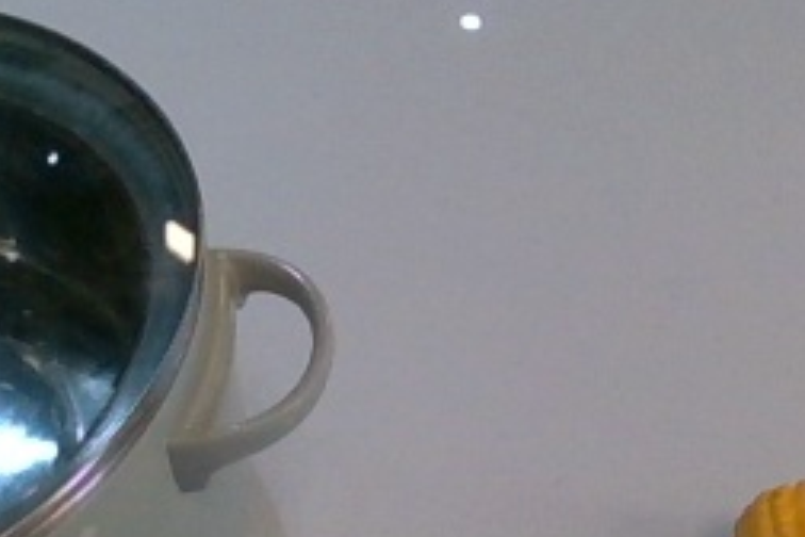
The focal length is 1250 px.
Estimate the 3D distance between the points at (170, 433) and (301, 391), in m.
0.038
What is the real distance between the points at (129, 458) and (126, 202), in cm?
9.9
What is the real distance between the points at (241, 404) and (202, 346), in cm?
1.9
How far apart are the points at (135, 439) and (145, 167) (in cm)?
11.2
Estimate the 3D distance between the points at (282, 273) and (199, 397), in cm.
5.7
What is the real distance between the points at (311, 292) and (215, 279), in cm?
3.0
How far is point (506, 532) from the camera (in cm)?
47.1
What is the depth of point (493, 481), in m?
0.500
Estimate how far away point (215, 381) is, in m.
0.349
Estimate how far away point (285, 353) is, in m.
0.360
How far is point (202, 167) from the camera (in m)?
0.383
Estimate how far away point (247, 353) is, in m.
0.361
